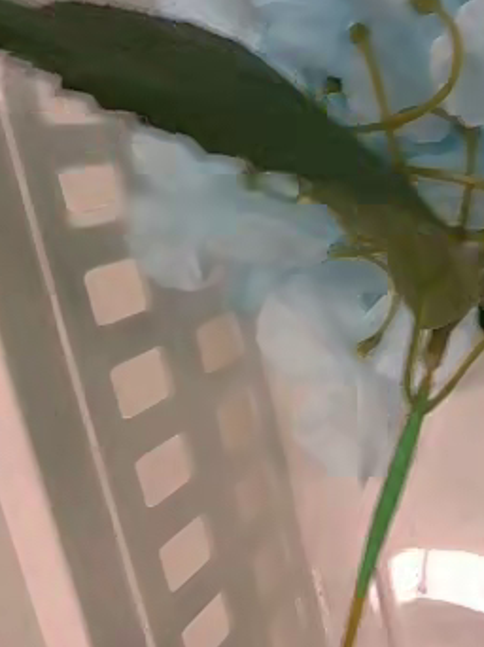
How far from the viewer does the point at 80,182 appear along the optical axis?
0.666ft

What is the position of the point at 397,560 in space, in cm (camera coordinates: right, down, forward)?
(5.5, 8.4, 25.7)

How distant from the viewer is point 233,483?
0.805 feet

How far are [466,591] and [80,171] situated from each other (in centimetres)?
18.5

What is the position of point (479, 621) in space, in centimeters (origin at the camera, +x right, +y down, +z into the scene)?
(8.2, 10.3, 24.9)

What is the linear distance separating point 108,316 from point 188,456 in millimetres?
52

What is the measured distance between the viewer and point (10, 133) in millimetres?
185

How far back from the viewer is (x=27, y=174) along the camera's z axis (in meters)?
0.188

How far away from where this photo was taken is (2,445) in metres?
0.184

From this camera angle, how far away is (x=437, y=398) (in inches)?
8.97

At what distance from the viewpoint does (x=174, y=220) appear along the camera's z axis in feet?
0.728

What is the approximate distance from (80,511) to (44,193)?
82 millimetres

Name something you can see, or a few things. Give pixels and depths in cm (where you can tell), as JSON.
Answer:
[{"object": "hydrangea", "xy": [439, 129]}, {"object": "slotted box", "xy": [172, 472], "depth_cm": 22.2}]

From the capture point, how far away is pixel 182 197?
0.221 meters

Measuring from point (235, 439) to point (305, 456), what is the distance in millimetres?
30
